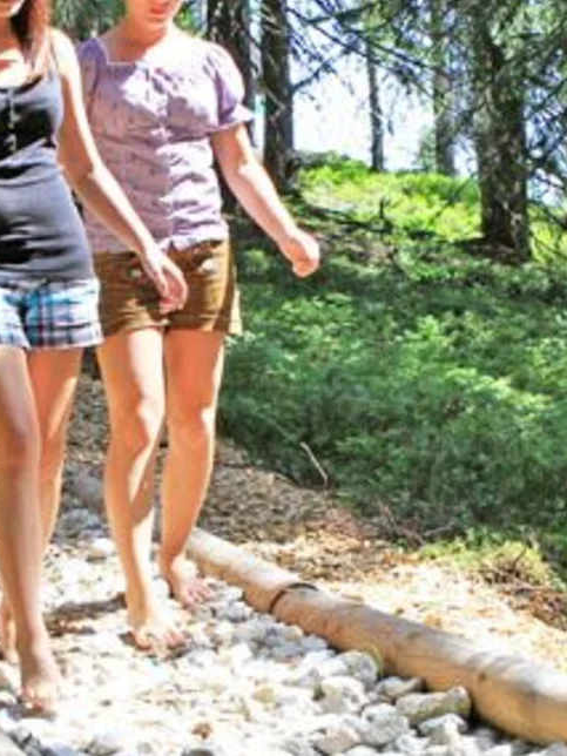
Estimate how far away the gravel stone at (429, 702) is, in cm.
484.8
